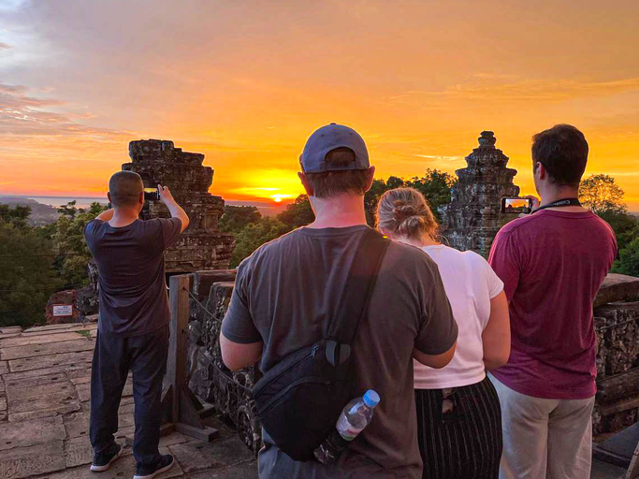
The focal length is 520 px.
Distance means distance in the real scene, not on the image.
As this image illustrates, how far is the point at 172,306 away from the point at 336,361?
2682mm

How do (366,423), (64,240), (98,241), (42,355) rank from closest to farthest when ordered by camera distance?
1. (366,423)
2. (98,241)
3. (42,355)
4. (64,240)

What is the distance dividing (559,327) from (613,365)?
209cm

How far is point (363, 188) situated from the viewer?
1537 mm

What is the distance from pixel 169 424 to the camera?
3762 millimetres

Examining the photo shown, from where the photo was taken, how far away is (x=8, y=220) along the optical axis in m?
37.7

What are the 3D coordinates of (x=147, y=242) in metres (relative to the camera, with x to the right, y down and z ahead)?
(-1.00, 0.02, 3.02)

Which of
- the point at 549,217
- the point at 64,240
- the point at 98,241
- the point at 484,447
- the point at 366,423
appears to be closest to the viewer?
the point at 366,423

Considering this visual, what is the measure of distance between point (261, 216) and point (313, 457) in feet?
161

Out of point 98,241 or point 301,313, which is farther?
point 98,241

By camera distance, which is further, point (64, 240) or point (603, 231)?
point (64, 240)

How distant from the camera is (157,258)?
10.3 feet

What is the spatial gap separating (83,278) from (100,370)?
108 ft

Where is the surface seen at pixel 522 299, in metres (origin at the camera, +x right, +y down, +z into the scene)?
(0.85, 0.25, 2.15)

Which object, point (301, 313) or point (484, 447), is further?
point (484, 447)

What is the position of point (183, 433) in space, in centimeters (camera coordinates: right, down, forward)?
(-98, 140, 374)

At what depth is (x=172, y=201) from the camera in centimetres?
329

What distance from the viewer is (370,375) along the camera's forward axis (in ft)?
4.65

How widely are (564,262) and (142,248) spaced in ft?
7.33

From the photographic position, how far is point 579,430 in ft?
7.18

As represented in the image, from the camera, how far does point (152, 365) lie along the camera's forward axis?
10.3ft

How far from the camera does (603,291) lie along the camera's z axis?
3.82m

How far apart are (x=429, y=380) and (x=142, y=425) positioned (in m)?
2.04
